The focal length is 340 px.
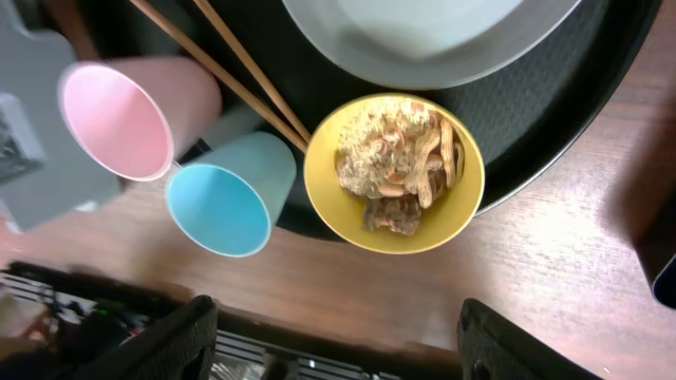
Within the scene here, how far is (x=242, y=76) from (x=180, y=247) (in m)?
0.232

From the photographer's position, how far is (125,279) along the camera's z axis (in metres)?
0.463

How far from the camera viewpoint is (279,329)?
17.25 inches

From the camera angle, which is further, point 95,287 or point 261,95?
point 95,287

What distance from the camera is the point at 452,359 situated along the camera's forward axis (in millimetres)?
383

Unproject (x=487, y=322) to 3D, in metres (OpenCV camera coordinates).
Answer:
(0.035, 0.031, 0.078)

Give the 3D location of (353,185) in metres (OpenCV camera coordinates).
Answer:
(0.014, -0.003, 0.274)

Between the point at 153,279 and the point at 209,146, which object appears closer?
the point at 209,146

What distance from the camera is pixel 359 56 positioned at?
0.228 m

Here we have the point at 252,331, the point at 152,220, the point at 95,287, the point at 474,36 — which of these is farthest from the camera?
the point at 95,287

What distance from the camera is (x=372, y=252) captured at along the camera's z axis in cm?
33.1

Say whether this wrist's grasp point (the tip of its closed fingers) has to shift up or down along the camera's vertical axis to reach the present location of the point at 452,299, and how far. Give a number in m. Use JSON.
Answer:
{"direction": "down", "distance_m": 0.074}

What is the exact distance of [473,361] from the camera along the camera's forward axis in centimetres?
8.5

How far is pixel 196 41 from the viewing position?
0.260 meters

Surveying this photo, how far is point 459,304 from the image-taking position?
338mm

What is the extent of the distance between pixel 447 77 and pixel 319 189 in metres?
0.116

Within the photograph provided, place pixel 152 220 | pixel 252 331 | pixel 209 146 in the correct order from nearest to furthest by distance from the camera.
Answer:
pixel 209 146
pixel 152 220
pixel 252 331

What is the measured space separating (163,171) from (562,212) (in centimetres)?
29.3

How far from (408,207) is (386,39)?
4.60 inches

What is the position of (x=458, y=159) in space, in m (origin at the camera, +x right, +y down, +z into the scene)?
(0.086, -0.020, 0.238)

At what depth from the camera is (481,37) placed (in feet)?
0.692

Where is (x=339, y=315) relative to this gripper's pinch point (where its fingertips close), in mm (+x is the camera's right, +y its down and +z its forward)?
(5, 109, 297)

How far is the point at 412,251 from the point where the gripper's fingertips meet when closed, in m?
0.165

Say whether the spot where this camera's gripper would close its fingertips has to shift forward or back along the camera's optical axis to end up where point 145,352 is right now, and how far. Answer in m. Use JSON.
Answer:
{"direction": "back", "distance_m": 0.032}

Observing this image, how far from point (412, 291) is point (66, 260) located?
47.4cm

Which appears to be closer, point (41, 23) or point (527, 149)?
point (527, 149)

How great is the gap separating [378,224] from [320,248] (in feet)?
0.340
